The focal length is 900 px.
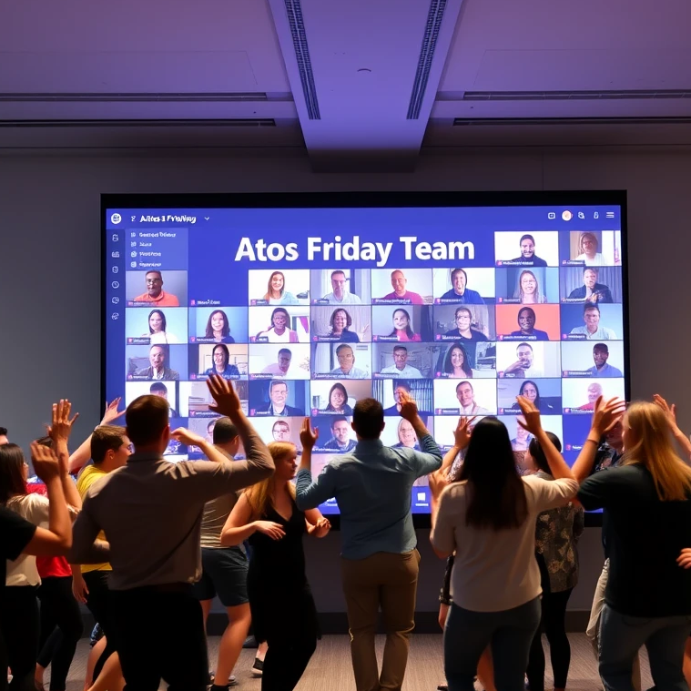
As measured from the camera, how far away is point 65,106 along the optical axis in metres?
6.41

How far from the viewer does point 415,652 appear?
611 centimetres

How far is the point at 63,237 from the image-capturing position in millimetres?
7238

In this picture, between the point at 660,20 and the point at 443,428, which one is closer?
the point at 660,20

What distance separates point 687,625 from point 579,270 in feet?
12.5

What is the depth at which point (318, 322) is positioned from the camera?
6871 millimetres

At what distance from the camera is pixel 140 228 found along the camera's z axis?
6933 millimetres

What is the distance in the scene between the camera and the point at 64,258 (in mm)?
7212

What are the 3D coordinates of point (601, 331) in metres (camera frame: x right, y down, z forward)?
(1.92, -0.10, 6.75)

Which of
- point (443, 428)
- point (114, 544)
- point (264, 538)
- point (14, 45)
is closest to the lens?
point (114, 544)

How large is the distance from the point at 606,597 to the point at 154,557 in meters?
1.73

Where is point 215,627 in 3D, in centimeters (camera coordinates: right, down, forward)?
(-99, 216, 688)

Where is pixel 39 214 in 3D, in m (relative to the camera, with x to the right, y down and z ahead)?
(-2.41, -1.03, 7.26)

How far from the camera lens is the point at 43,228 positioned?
7.25 m

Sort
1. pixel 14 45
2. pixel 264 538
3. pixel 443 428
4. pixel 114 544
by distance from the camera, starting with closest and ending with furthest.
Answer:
1. pixel 114 544
2. pixel 264 538
3. pixel 14 45
4. pixel 443 428

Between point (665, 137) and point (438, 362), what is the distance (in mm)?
2479

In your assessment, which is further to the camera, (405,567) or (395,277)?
(395,277)

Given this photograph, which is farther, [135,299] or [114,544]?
[135,299]

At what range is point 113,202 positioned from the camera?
6918 mm

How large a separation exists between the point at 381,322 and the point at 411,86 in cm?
183

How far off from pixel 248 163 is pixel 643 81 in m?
3.04

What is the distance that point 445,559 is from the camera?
7.05m

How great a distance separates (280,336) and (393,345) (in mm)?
855
